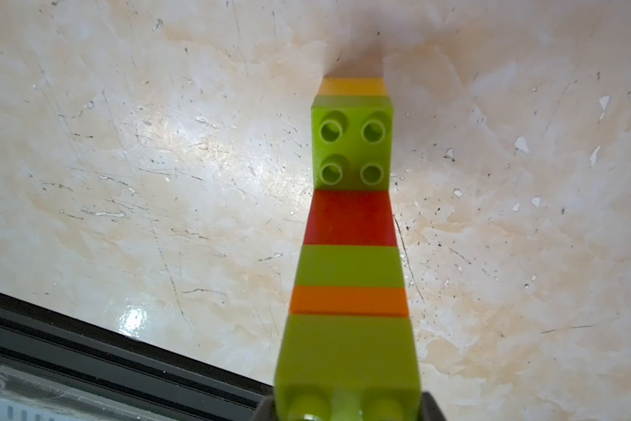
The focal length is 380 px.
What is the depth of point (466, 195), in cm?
22.0
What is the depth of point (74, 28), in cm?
18.7
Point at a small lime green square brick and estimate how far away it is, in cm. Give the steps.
Pixel: (346, 379)
Edge pixels: (276, 402), (418, 407)
Size in the image = √((418 − 276)² + (407 − 402)²) = 142 px
Physical size ≈ 3.1 cm
Depth = focal length × physical size / size in the image = 380 × 3.1 / 142 = 8.3 cm
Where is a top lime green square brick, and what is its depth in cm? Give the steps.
Pixel: (353, 106)
Edge pixels: (312, 134), (391, 134)
Size in the image = 391 − 312 = 79 px
Physical size ≈ 3.0 cm
Depth = focal length × physical size / size in the image = 380 × 3.0 / 79 = 14.4 cm
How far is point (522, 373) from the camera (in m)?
0.28
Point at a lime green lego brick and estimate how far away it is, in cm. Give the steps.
Pixel: (331, 265)
Edge pixels: (298, 264), (401, 267)
Size in the image = √((401 − 298)² + (267 − 264)²) = 103 px
Physical size ≈ 3.1 cm
Depth = focal length × physical size / size in the image = 380 × 3.1 / 103 = 11.4 cm
